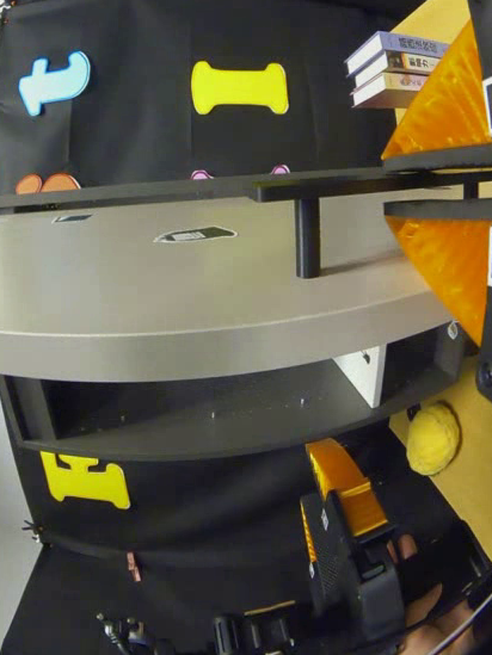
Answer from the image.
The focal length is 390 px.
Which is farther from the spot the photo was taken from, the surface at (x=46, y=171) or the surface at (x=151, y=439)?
The surface at (x=46, y=171).
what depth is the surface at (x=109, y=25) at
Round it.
Around 71 centimeters.
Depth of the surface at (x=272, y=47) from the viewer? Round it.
Around 81 centimeters.
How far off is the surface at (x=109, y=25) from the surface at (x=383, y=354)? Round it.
Around 105 centimeters.
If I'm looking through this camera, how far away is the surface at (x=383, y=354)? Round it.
Around 50 centimeters.
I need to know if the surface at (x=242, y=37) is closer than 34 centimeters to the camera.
No.
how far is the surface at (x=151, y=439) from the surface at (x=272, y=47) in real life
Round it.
Around 97 centimeters.
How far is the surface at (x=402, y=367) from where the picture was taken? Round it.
Around 60 centimeters.
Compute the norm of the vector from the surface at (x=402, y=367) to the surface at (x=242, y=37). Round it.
Around 91 centimeters.
